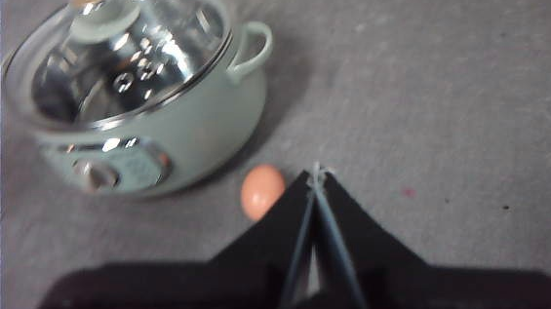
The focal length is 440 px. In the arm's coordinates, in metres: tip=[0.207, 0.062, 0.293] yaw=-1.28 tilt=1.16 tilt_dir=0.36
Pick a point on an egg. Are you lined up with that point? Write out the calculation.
Egg: pixel (263, 188)
Going straight down, the gripper lands: below the image
Gap right in the image ≈ -0.088 m
Gap up in the image ≈ 0.156 m
Image right, in the arm's axes = (cos(yaw), sin(yaw)) = (cos(-1.28), sin(-1.28)) = (0.287, -0.958)
Image up, in the arm's axes = (-sin(yaw), cos(yaw)) = (0.958, 0.287)
Move = gap right × image right + gap up × image up = -0.088 × (0.287, -0.958) + 0.156 × (0.958, 0.287) = (0.124, 0.129) m
Target = tip + move = (0.207, 0.062) + (0.124, 0.129) = (0.331, 0.191) m
Distance to move = √(0.124² + 0.129²) = 0.179 m
Lined up (within 0.02 m)? 0.179 ≥ 0.02, so no
